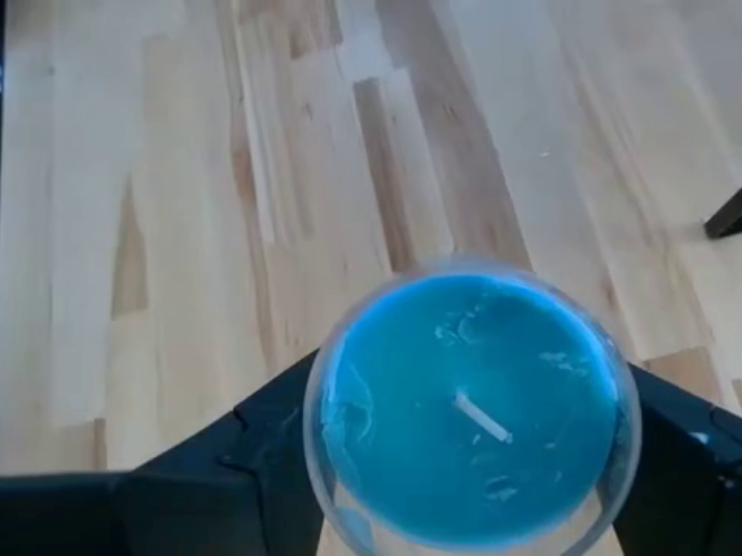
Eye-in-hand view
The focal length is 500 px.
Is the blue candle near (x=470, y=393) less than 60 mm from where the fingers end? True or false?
True
